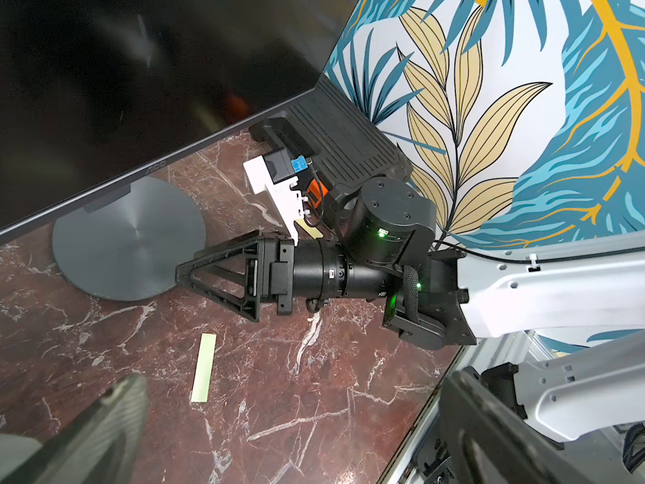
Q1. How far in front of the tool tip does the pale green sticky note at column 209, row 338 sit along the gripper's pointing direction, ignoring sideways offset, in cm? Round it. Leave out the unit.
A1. 24

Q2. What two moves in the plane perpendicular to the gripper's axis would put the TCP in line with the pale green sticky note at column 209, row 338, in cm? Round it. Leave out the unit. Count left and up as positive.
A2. [11, -25]

